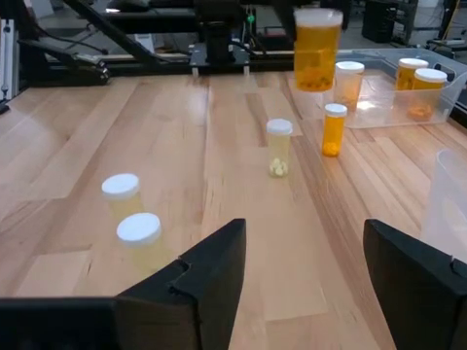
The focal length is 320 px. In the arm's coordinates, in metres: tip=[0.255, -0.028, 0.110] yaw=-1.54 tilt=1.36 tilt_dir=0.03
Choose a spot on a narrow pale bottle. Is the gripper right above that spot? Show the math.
Narrow pale bottle: at (278, 146)
Spot straight below the gripper: below the picture
Error right in the picture ≈ -0.012 m
Error up in the picture ≈ 0.226 m
Picture right, in the arm's axes = (cos(yaw), sin(yaw)) = (cos(-1.54), sin(-1.54)) = (0.031, -1.000)
Picture up, in the arm's axes = (-sin(yaw), cos(yaw)) = (1.000, 0.031)
Move = error right × picture right + error up × picture up = -0.012 × (0.031, -1.000) + 0.226 × (1.000, 0.031) = (0.226, 0.019) m
Target = tip + move = (0.255, -0.028) + (0.226, 0.019) = (0.481, -0.009) m
Length of the move = √(0.226² + 0.019²) = 0.227 m
Lined up (within 0.02 m)? 0.227 ≥ 0.02, so no
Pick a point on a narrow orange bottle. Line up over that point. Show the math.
Narrow orange bottle: at (333, 130)
Spot straight below the gripper: below the picture
Error right in the picture ≈ 0.055 m
Error up in the picture ≈ 0.276 m
Picture right, in the arm's axes = (cos(yaw), sin(yaw)) = (cos(-1.54), sin(-1.54)) = (0.031, -1.000)
Picture up, in the arm's axes = (-sin(yaw), cos(yaw)) = (1.000, 0.031)
Move = error right × picture right + error up × picture up = 0.055 × (0.031, -1.000) + 0.276 × (1.000, 0.031) = (0.278, -0.046) m
Target = tip + move = (0.255, -0.028) + (0.278, -0.046) = (0.533, -0.074) m
Length of the move = √(0.278² + (-0.046)²) = 0.282 m
Lined up before moving (within 0.02 m)? 0.282 ≥ 0.02, so no
